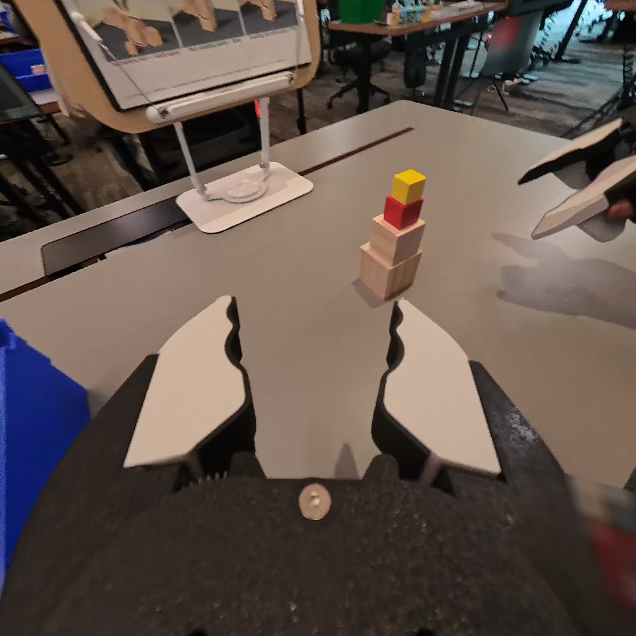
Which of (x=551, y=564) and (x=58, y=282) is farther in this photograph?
(x=58, y=282)

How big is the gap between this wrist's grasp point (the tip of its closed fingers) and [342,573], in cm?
11.4

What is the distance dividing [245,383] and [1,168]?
4.168 m

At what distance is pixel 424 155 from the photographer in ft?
1.840

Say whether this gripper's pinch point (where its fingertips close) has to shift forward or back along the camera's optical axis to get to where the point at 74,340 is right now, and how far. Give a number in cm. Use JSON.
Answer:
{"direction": "forward", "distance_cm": 17.6}

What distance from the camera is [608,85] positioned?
9.532ft

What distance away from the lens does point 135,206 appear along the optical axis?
0.505 m

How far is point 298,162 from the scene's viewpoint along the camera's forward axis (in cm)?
57.8

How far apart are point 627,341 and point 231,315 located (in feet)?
1.291

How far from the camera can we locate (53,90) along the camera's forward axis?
47.53 inches

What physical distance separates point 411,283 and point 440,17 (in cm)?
265.3

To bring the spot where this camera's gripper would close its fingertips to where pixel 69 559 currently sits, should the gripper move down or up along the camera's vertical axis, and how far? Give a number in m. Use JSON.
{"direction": "down", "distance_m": 0.050}

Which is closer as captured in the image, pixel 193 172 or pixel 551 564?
pixel 551 564

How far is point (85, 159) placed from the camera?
258.5 cm

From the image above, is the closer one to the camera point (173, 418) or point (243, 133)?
point (173, 418)

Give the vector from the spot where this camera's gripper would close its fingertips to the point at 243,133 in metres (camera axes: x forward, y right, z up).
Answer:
(0.979, -0.311, 0.766)

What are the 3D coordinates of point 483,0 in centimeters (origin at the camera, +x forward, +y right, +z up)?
(223.0, 138.3, 265.0)

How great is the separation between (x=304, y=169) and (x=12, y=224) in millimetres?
2384

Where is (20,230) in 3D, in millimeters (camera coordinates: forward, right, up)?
(1819, -2026, 599)

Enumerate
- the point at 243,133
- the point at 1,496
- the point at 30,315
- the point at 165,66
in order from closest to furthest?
the point at 1,496 → the point at 165,66 → the point at 30,315 → the point at 243,133

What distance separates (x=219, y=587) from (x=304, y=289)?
1.043 feet

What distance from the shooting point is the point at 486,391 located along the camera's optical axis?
0.078 m

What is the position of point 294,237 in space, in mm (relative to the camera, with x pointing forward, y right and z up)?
(419, -37, 127)

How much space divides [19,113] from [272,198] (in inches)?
34.55

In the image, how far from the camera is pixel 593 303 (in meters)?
0.307

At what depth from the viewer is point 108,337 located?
31.9cm

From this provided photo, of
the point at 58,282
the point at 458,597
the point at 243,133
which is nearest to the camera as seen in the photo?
the point at 458,597
